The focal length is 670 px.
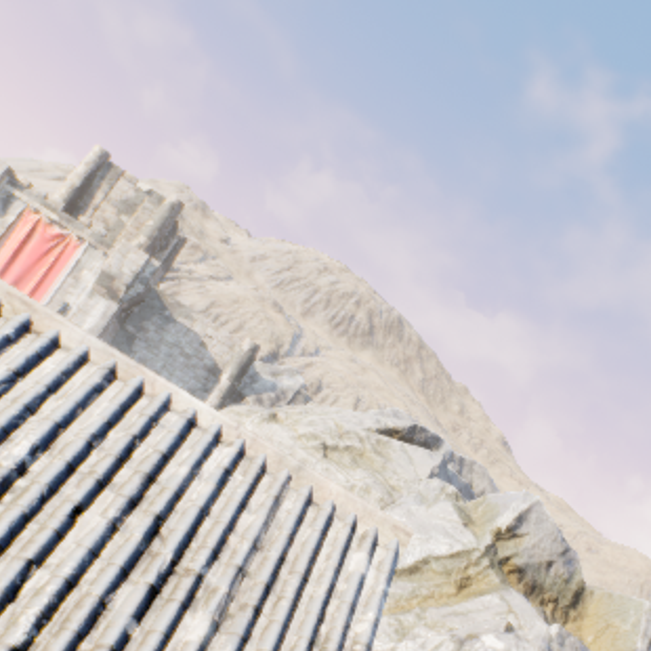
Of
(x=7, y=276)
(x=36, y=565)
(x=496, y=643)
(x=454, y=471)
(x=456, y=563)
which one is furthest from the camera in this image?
(x=454, y=471)

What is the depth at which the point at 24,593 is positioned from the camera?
10.8 feet

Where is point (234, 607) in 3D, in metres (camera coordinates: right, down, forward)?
(-0.52, 1.63, 3.70)

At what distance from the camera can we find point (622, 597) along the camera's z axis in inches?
962

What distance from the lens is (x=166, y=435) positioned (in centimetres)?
434

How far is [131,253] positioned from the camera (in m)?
36.4

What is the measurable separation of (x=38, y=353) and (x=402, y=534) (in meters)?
2.63

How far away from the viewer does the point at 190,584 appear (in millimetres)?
3636

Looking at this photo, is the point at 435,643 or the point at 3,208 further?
the point at 3,208

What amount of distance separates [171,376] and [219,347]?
313cm

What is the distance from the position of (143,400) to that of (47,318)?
781 millimetres

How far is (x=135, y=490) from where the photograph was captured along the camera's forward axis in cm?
393

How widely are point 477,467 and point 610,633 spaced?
67.8ft

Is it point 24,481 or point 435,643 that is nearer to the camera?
point 24,481

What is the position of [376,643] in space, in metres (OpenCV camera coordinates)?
(1.72, 10.77, 21.07)

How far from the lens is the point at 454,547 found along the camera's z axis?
24388 mm

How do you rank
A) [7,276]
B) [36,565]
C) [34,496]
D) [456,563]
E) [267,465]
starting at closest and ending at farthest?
[36,565], [34,496], [267,465], [456,563], [7,276]

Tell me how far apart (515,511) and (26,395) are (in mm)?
24409

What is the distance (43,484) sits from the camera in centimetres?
371

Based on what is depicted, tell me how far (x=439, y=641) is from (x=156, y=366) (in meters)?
26.1

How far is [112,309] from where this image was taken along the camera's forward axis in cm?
3598

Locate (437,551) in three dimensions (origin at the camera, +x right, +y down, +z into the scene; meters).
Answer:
(4.33, 8.72, 24.35)

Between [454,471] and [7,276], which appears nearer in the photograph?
[7,276]
